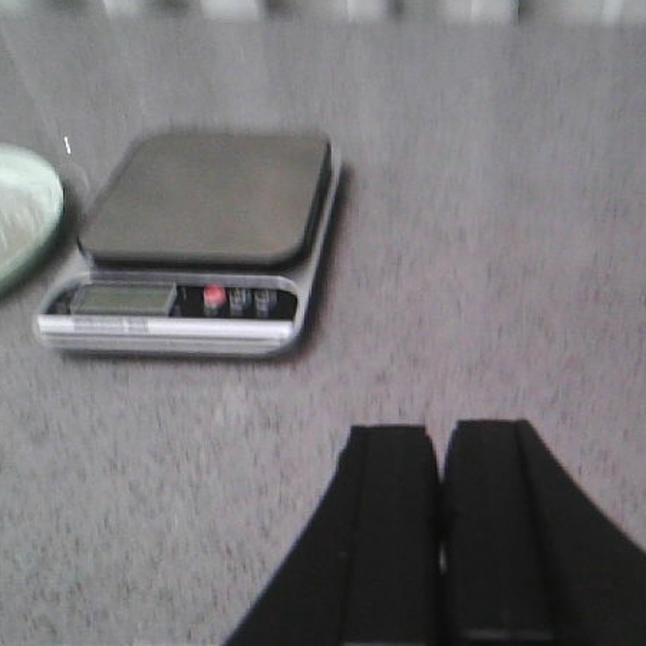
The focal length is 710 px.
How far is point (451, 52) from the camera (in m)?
0.67
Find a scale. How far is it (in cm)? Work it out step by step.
Pixel: (194, 261)
Opposite edges: (80, 241), (322, 247)
Size in the image = sqrt((322 - 80)^2 + (247 - 241)^2) = 242 px
Physical size: about 14.0 cm
Depth = focal length * physical size / size in the image = 710 * 14.0 / 242 = 41.1 cm
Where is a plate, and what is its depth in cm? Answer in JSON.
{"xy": [16, 187], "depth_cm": 50.0}
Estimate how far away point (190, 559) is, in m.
0.31
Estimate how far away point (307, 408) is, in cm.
37.1
